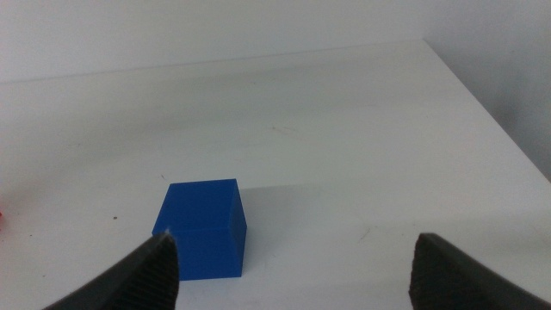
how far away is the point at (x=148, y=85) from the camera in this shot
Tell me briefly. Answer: Roughly 592 mm from the viewpoint.
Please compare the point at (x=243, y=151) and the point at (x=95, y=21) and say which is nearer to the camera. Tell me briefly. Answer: I'd say the point at (x=243, y=151).
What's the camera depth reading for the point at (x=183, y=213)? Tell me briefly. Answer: It's 263 mm away.
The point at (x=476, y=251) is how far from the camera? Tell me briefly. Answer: The camera is 269 mm from the point at (x=476, y=251).
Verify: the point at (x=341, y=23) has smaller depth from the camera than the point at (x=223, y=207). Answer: No
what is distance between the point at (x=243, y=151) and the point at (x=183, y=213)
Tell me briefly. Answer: roughly 157 mm
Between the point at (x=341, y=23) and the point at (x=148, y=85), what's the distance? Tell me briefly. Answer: Best guess: 311 mm.
